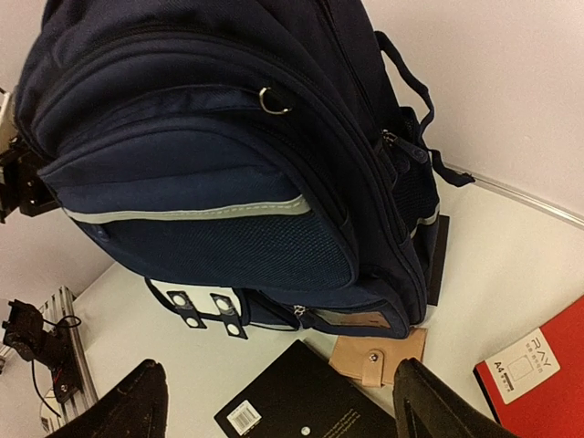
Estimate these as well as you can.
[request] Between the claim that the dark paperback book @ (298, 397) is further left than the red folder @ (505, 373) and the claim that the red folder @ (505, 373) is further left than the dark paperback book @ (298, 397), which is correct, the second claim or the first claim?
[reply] the first claim
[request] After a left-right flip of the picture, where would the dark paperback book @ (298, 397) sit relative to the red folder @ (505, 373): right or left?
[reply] right
